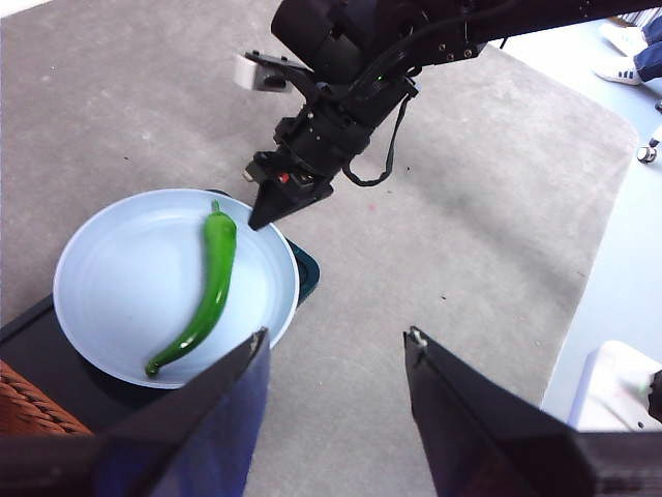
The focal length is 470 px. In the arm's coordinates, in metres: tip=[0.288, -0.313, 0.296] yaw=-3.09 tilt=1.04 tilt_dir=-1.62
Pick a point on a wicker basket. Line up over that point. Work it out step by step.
Wicker basket: pixel (27, 415)
Going straight down, the gripper lands: below the image
Gap right in the image ≈ -0.167 m
Gap up in the image ≈ 0.044 m
Image right, in the arm's axes = (cos(yaw), sin(yaw)) = (cos(-3.09), sin(-3.09)) = (-0.999, -0.052)
Image up, in the arm's axes = (-sin(yaw), cos(yaw)) = (0.052, -0.999)
Move = gap right × image right + gap up × image up = -0.167 × (-0.999, -0.052) + 0.044 × (0.052, -0.999) = (0.169, -0.035) m
Goal = tip + move = (0.288, -0.313) + (0.169, -0.035) = (0.457, -0.348) m
Length of the move = √(0.169² + (-0.035)²) = 0.173 m
Lined up before the move (within 0.02 m)? 0.173 ≥ 0.02, so no
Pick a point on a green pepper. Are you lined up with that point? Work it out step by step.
Green pepper: pixel (207, 296)
Going straight down, the gripper lands: below the image
Gap right in the image ≈ -0.076 m
Gap up in the image ≈ 0.163 m
Image right, in the arm's axes = (cos(yaw), sin(yaw)) = (cos(-3.09), sin(-3.09)) = (-0.999, -0.052)
Image up, in the arm's axes = (-sin(yaw), cos(yaw)) = (0.052, -0.999)
Move = gap right × image right + gap up × image up = -0.076 × (-0.999, -0.052) + 0.163 × (0.052, -0.999) = (0.084, -0.159) m
Goal = tip + move = (0.288, -0.313) + (0.084, -0.159) = (0.372, -0.472) m
Length of the move = √(0.084² + (-0.159)²) = 0.180 m
Lined up (within 0.02 m)? 0.180 ≥ 0.02, so no
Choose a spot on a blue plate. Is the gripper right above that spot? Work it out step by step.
Blue plate: pixel (114, 279)
Going straight down, the gripper lands: below the image
Gap right in the image ≈ -0.159 m
Gap up in the image ≈ 0.179 m
Image right, in the arm's axes = (cos(yaw), sin(yaw)) = (cos(-3.09), sin(-3.09)) = (-0.999, -0.052)
Image up, in the arm's axes = (-sin(yaw), cos(yaw)) = (0.052, -0.999)
Move = gap right × image right + gap up × image up = -0.159 × (-0.999, -0.052) + 0.179 × (0.052, -0.999) = (0.168, -0.171) m
Goal = tip + move = (0.288, -0.313) + (0.168, -0.171) = (0.456, -0.484) m
Length of the move = √(0.168² + (-0.171)²) = 0.240 m
Lined up (within 0.02 m)? 0.240 ≥ 0.02, so no
